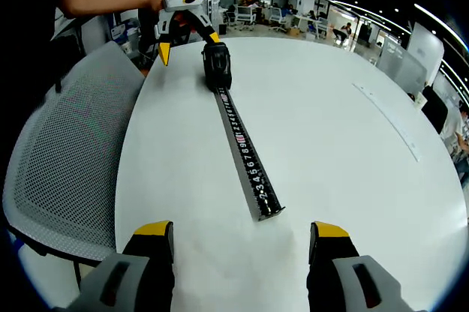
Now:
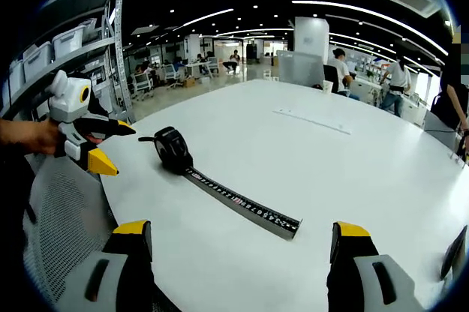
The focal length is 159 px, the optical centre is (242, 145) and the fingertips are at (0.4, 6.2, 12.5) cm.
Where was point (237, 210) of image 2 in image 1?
[232, 148]
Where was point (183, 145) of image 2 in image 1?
[225, 63]
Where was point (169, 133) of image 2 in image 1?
[216, 47]
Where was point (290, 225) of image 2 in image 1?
[268, 203]
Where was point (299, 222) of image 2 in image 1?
[279, 208]
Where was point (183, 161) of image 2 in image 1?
[220, 79]
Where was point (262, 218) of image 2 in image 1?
[246, 174]
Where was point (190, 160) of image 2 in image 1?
[229, 81]
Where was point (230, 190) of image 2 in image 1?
[243, 126]
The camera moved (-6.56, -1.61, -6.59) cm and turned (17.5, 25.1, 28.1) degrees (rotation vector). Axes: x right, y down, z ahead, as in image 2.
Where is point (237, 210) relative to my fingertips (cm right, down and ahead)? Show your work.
Same point in image 1: (232, 148)
Lens distortion: small
Corrected for the turn = (232, 148) rotated by (-17.5, -25.1, -28.1) degrees = (171, 226)
Parallax in x = 171 - 237 = -66 px
Pixels from centre = 171 - 242 = -71 px
Depth = (focal length × move right - pixels from centre × move ahead) / parallax = (159 × (-6.56) - (-71) × (-6.59)) / (-66) = (-1043.04 - 467.89) / (-66) = -1510.93 / (-66) = 22.9 cm
Right of the camera ≈ -0.7 cm
Down from the camera ≈ 9.9 cm
From the fingertips = (right, down, depth) - fingertips = (-0.7, 9.9, 22.9) - (0.4, 6.2, 12.5) = (-1.1, 3.7, 10.4) cm
Between the fingers? no
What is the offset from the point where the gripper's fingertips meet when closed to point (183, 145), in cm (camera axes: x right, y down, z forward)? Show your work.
Same point in image 1: (225, 63)
Lens distortion: small
Corrected for the turn = (225, 63) rotated by (-17.5, -25.1, -28.1) degrees = (123, 143)
Parallax in x = 123 - 183 = -60 px
Pixels from centre = 123 - 242 = -119 px
Depth = (focal length × move right - pixels from centre × move ahead) / parallax = (159 × (-6.56) - (-119) × (-6.59)) / (-60) = (-1043.04 - 784.21) / (-60) = -1827.25 / (-60) = 30.5 cm
Right of the camera ≈ -11.8 cm
Down from the camera ≈ -0.1 cm
From the fingertips = (right, down, depth) - fingertips = (-11.8, -0.1, 30.5) - (0.4, 6.2, 12.5) = (-12.2, -6.3, 18.0) cm
Between the fingers? no
